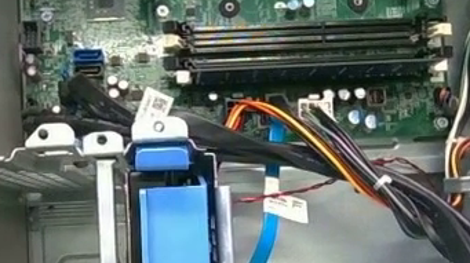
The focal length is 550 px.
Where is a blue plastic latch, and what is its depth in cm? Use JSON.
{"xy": [177, 244], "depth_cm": 16.8}
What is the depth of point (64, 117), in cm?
26.3
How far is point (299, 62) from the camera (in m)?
0.298
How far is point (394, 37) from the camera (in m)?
0.305
